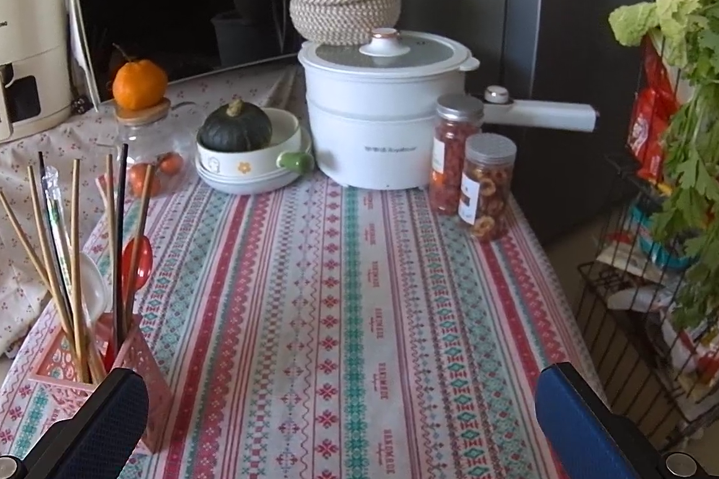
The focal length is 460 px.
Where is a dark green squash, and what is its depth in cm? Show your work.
Location: (238, 127)
Opposite edges: (202, 125), (271, 125)
Apparent size = 271 - 202 = 69 px
Actual size ≈ 10.0 cm
Depth = focal length · actual size / apparent size = 460 · 10.0 / 69 = 66.7 cm
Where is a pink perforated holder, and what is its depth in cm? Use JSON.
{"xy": [52, 370], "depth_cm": 29.7}
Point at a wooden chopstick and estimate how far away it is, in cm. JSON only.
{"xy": [131, 281], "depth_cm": 31.4}
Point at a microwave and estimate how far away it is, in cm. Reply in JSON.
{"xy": [189, 1], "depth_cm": 67.0}
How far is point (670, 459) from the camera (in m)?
0.063
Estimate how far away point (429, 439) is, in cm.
34.3
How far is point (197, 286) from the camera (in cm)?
50.3
